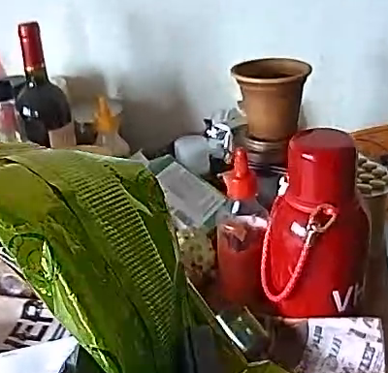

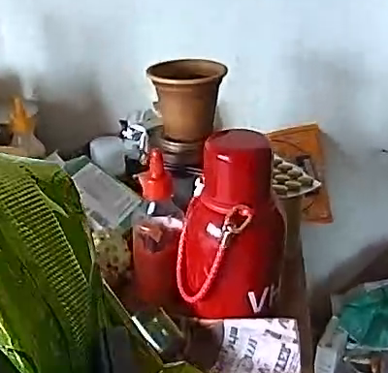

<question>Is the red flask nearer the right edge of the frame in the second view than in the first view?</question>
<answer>No.</answer>
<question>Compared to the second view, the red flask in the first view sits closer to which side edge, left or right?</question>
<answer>Right.</answer>
